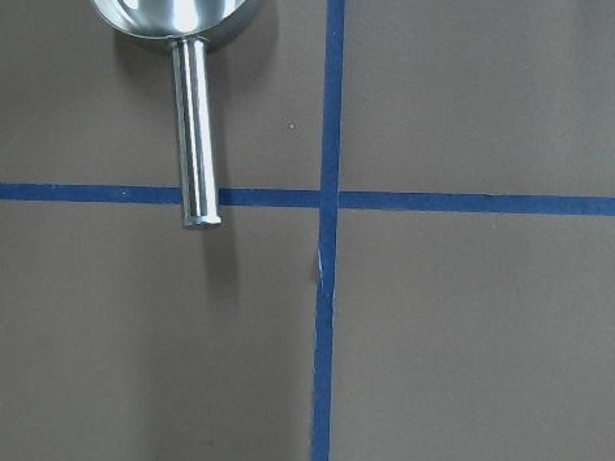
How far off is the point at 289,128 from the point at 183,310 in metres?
0.121

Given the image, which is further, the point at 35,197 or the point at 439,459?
the point at 35,197

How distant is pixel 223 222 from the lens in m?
0.345

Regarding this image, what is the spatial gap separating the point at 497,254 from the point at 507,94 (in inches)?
3.52

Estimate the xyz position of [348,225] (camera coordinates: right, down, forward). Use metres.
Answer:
(0.023, -0.003, 0.339)

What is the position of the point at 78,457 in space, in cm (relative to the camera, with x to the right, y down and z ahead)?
(-13.1, 13.0, 34.8)

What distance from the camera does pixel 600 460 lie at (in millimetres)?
326

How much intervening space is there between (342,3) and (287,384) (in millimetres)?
219

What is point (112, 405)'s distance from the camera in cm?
34.7

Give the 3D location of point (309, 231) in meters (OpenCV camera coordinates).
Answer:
(0.001, 0.000, 0.341)

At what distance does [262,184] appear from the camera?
0.343m

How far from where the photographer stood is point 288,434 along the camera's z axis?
339mm

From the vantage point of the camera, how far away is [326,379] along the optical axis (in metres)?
0.338

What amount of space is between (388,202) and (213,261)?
0.105 metres

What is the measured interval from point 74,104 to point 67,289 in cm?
10.9

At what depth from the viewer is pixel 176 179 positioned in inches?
13.69

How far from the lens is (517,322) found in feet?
1.085

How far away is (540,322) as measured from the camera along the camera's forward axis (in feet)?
1.082

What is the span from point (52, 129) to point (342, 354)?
0.702 feet
